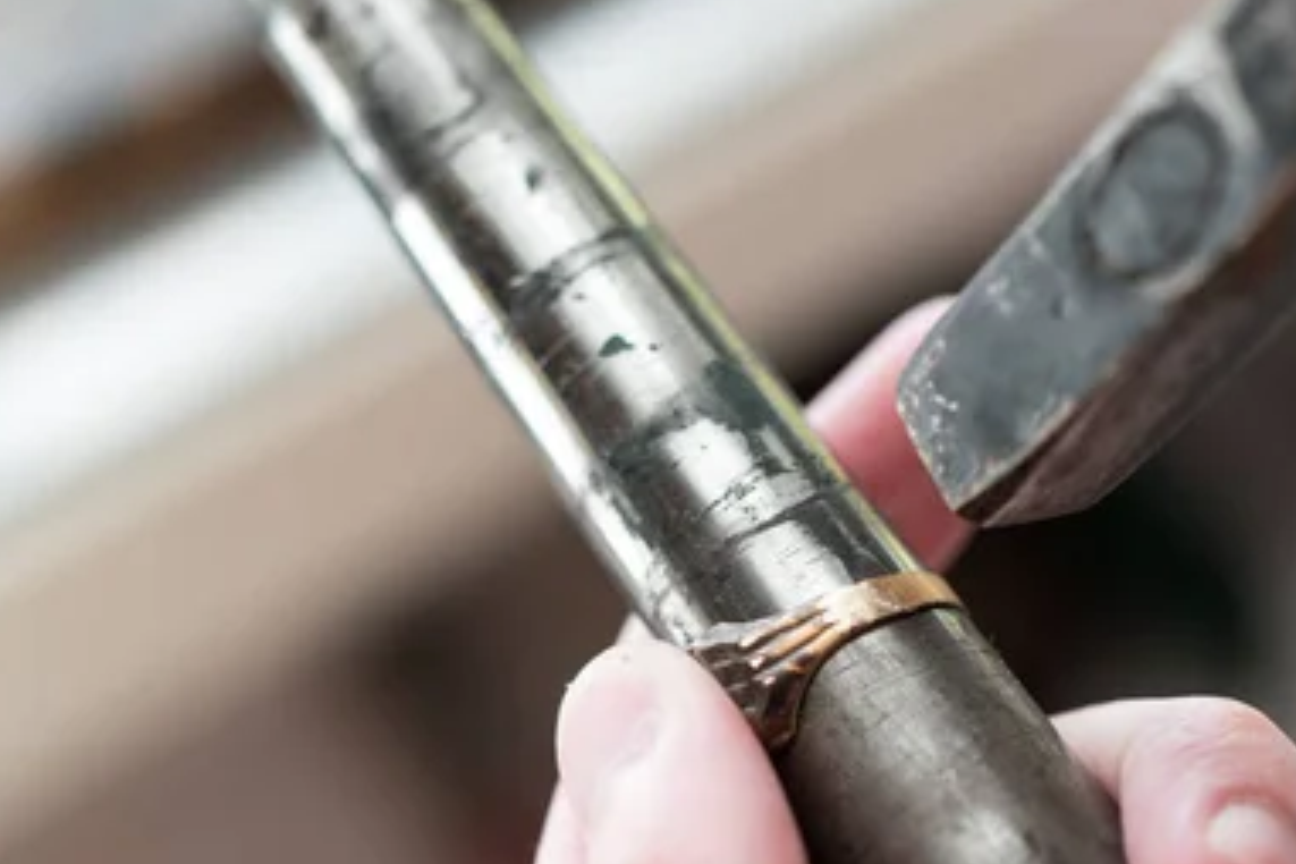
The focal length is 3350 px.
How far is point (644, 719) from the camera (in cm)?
32.2
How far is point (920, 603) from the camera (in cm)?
31.9
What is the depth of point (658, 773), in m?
0.316
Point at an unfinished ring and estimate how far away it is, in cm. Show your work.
Position in the image: (807, 644)
Edges: (726, 692), (937, 576)
Size in pixels = sqrt((937 - 726)^2 + (692 - 576)^2) = 241 px
Physical size: about 2.3 cm
Distance = focal length * physical size / size in pixels = 3350 * 2.3 / 241 = 32.0 cm
